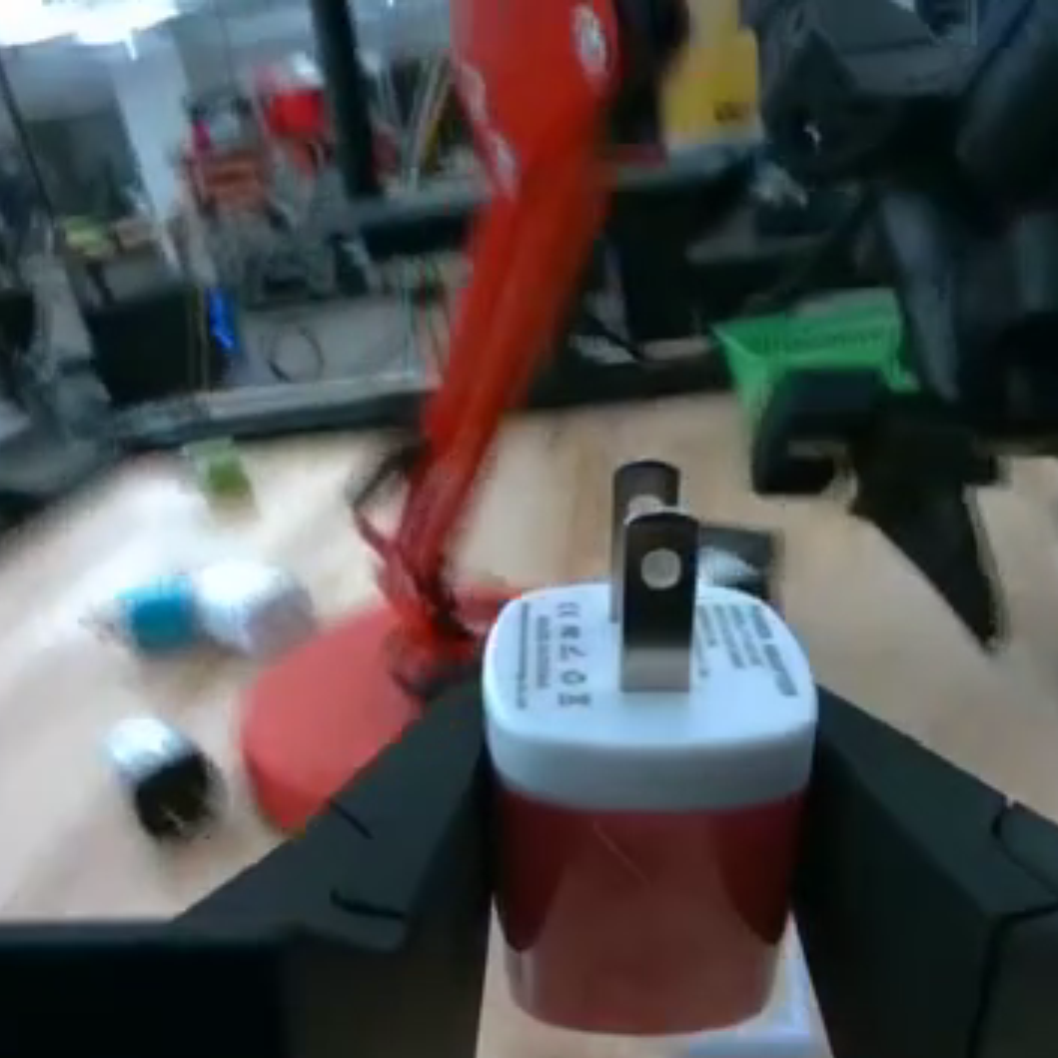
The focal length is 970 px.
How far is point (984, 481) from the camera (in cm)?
35.6
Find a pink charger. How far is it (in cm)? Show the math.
Position in the image: (648, 672)
Opposite edges: (496, 771), (807, 771)
Span in pixels = 807 - 496 = 311 px
True span ≈ 2.7 cm
Depth = focal length · true span / span in pixels = 970 · 2.7 / 311 = 8.4 cm
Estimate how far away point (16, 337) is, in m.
3.902
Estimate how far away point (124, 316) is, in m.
4.152
